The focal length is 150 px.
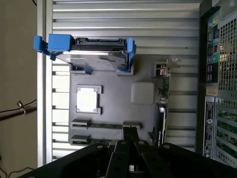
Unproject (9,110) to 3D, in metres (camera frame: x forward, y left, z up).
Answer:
(0.463, 0.350, -0.065)

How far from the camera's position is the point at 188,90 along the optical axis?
0.318 m

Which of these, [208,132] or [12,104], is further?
[12,104]

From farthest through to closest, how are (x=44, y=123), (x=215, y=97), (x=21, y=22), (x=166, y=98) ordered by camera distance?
(x=21, y=22), (x=44, y=123), (x=215, y=97), (x=166, y=98)

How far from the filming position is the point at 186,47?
31.4 centimetres

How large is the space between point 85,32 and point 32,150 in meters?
1.265

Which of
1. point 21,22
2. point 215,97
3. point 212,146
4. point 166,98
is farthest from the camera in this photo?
point 21,22

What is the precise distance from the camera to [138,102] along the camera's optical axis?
0.596 feet

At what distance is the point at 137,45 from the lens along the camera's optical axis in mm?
322

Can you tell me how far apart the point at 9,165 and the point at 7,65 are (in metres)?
0.851

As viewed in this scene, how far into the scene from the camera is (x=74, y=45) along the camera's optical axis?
17.3cm

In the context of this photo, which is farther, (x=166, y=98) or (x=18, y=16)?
(x=18, y=16)

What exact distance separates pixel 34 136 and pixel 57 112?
3.546 ft

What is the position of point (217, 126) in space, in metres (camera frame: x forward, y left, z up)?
(0.290, -0.199, -0.071)

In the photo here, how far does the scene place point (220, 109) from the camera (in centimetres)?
28.1

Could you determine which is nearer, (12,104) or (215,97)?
(215,97)

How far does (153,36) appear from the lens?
31.9 centimetres

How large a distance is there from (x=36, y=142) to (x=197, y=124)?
1294mm

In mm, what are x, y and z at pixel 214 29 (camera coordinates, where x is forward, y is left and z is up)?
(271, -181, 115)

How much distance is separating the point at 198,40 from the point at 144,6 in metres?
0.139

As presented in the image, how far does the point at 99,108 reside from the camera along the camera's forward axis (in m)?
0.314

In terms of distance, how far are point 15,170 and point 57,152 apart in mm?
1284

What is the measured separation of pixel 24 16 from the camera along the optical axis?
1.188 meters
